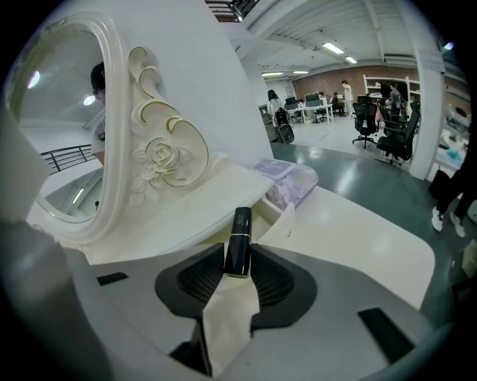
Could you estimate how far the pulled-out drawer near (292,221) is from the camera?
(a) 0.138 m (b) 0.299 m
(a)
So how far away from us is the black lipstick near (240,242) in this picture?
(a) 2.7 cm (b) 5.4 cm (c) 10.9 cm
(c)
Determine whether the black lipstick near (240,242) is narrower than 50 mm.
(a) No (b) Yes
(b)
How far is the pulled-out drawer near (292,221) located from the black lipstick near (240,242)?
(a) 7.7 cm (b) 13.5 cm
(a)
